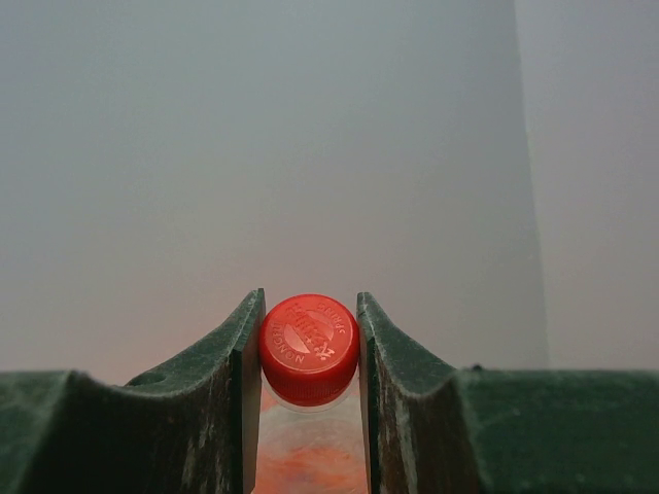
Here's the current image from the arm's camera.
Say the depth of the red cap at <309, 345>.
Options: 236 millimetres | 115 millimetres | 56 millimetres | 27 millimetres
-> 115 millimetres
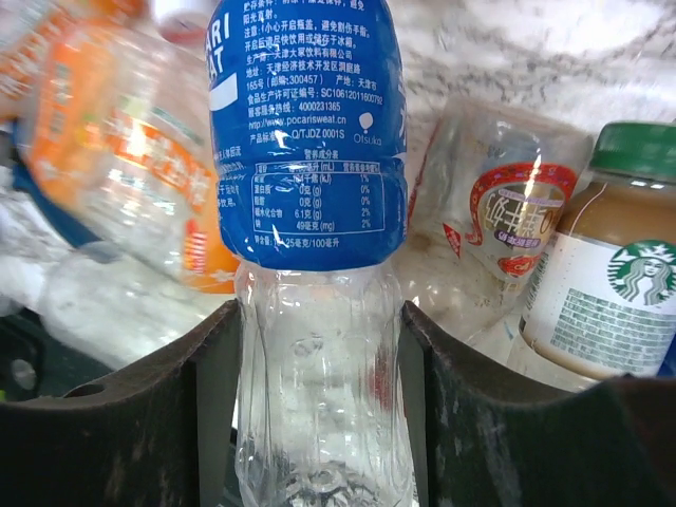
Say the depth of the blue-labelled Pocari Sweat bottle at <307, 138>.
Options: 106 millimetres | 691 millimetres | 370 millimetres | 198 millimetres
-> 106 millimetres
